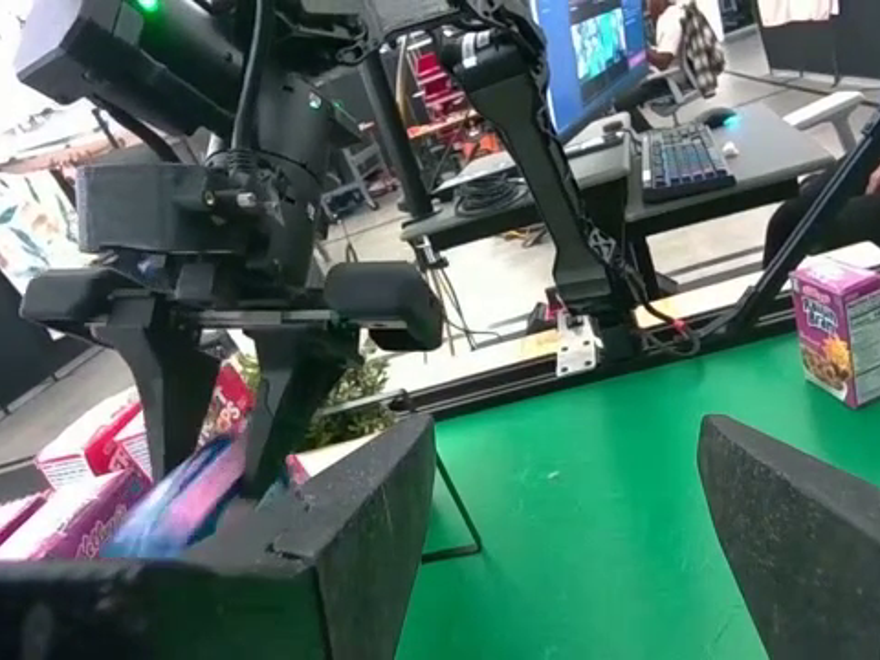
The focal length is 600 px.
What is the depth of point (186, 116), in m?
0.266
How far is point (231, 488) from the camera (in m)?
0.249
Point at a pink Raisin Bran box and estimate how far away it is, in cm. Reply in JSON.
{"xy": [836, 290], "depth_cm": 49.5}
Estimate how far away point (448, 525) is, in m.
0.584
